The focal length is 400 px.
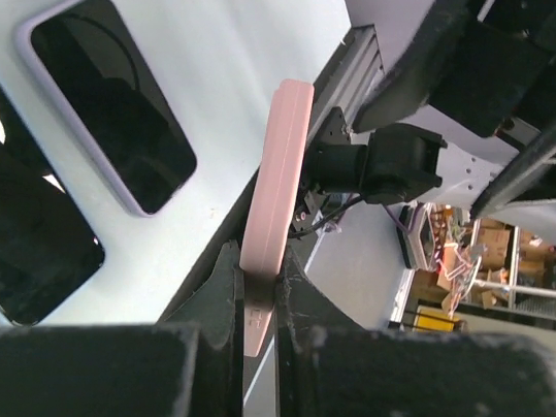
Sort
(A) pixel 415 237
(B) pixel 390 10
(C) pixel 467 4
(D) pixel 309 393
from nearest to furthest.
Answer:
(D) pixel 309 393 → (C) pixel 467 4 → (B) pixel 390 10 → (A) pixel 415 237

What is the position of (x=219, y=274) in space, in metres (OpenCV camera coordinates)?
(-0.016, 0.018, 0.110)

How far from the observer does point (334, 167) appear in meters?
0.49

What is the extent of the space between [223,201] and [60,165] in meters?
0.16

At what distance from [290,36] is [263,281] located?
1.406ft

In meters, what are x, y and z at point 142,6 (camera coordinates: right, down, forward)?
(-0.102, -0.153, 0.299)

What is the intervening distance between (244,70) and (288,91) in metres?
0.30

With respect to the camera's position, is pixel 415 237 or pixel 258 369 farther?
pixel 415 237

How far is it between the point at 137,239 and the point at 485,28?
10.36 inches

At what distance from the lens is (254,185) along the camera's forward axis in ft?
1.43

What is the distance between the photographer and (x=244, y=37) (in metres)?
0.40

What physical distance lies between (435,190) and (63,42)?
0.37 metres

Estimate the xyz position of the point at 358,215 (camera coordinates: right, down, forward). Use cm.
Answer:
(13.4, 1.1, 67.6)

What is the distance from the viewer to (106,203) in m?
0.28

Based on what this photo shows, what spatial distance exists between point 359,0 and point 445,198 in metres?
0.40

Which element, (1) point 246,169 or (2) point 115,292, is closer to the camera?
(2) point 115,292

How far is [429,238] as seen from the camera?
2.936ft

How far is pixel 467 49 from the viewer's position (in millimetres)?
211

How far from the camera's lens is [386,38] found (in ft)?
2.30

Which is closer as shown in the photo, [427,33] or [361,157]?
[427,33]

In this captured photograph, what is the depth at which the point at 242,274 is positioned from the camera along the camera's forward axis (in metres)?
0.11

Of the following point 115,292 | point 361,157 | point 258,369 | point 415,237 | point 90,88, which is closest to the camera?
point 258,369

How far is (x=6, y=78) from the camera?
224 millimetres
